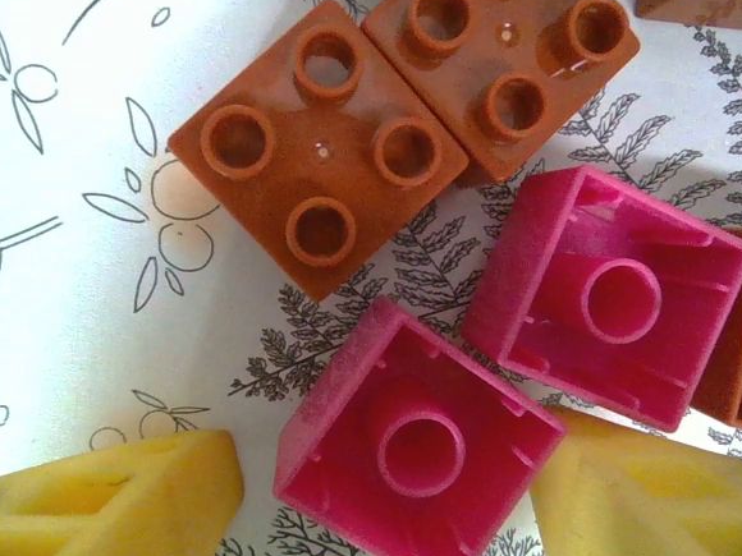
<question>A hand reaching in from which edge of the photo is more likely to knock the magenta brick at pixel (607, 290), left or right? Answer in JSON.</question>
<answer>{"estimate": "right"}</answer>
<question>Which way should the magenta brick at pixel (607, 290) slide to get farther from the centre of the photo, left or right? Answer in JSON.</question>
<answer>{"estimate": "right"}</answer>
